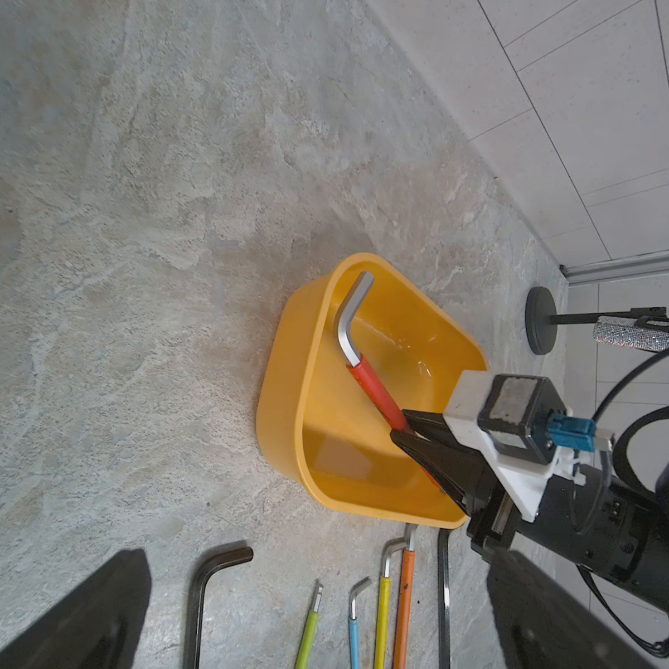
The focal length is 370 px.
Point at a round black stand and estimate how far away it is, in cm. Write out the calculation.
Location: (538, 303)
Edge pixels: (541, 286), (541, 354)
Size in the image = 354 - 286 = 68 px
Actual size: about 10.9 cm
Distance = focal length * actual size / size in the image = 370 * 10.9 / 68 = 59.3 cm
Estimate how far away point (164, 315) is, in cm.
22.5
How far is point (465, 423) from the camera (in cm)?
20.6
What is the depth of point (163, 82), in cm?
22.7
